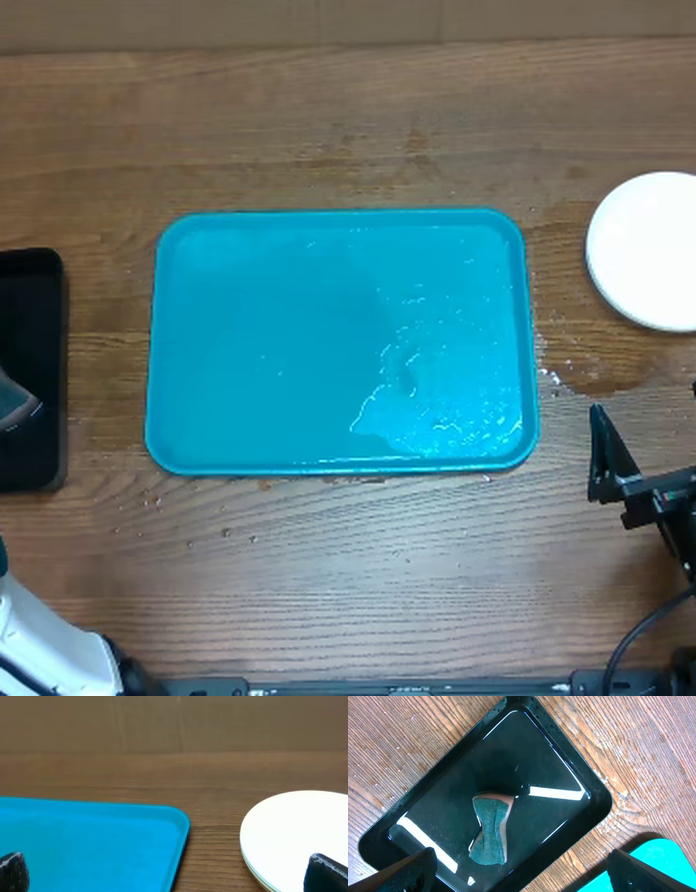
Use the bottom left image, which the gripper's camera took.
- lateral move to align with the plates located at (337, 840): 20.0cm to the right
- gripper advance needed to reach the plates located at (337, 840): 19.6cm
